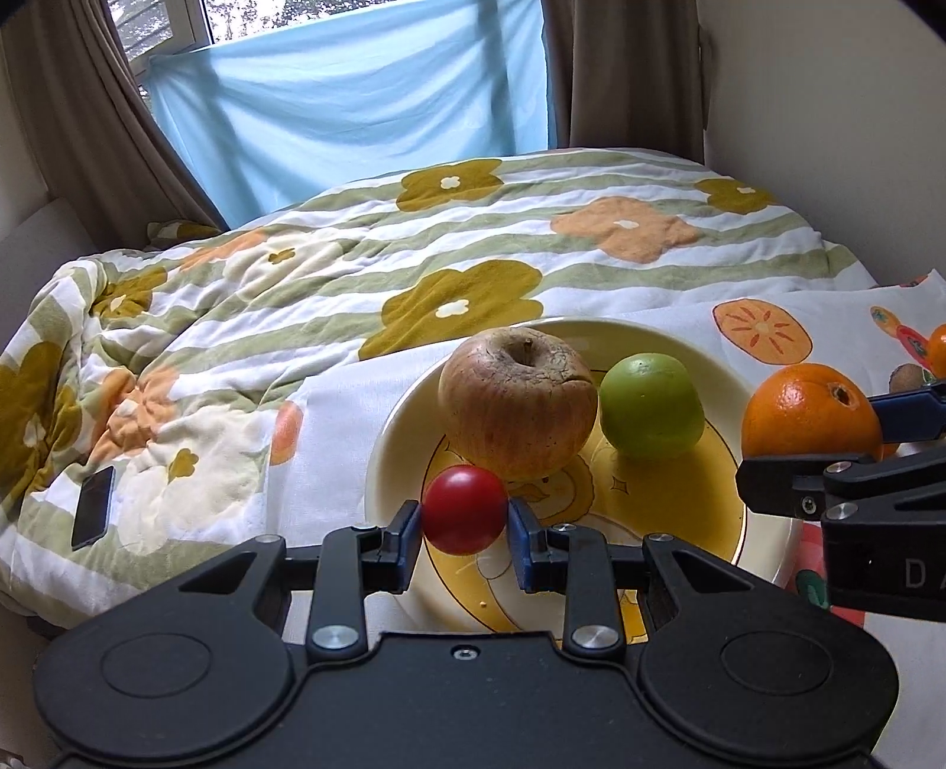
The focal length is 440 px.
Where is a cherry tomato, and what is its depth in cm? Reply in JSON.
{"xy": [465, 503], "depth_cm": 14.8}
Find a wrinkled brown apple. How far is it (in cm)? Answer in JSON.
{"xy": [517, 396], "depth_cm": 17.3}
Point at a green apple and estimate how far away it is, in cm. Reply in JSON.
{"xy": [651, 409], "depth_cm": 18.4}
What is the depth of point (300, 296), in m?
0.76
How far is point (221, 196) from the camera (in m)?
1.23
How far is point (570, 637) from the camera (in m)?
0.06
